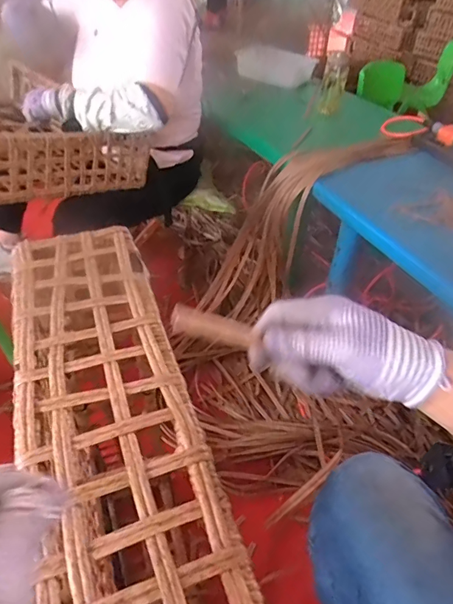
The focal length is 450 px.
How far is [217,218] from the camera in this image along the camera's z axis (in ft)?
5.85

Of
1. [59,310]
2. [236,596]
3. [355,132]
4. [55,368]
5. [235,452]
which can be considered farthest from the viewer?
[355,132]

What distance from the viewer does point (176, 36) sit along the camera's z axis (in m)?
0.98

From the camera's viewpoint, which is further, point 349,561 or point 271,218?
point 271,218

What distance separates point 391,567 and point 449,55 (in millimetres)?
2747

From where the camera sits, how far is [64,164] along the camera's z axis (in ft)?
3.06

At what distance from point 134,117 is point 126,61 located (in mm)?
266

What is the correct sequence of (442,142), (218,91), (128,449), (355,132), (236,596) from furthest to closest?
1. (218,91)
2. (355,132)
3. (442,142)
4. (128,449)
5. (236,596)

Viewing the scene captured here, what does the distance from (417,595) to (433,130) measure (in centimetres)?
118.5

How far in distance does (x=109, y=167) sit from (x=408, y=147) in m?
0.76

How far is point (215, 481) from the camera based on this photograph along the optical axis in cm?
30.4

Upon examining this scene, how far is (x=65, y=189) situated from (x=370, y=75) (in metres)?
1.33

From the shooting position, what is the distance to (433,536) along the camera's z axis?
42.0 centimetres

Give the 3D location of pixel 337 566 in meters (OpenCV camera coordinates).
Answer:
(0.110, 0.263, 0.442)

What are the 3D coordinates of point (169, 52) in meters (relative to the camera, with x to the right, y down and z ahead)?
(-0.130, -0.568, 1.015)

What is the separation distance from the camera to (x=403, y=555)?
1.332 ft

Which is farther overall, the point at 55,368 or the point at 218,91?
the point at 218,91

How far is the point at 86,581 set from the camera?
0.26 metres

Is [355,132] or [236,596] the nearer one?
[236,596]

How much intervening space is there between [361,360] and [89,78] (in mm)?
1167

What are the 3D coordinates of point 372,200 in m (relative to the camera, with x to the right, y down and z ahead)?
(0.392, -0.273, 1.190)

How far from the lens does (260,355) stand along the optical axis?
0.33 m

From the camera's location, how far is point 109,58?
1.12 meters
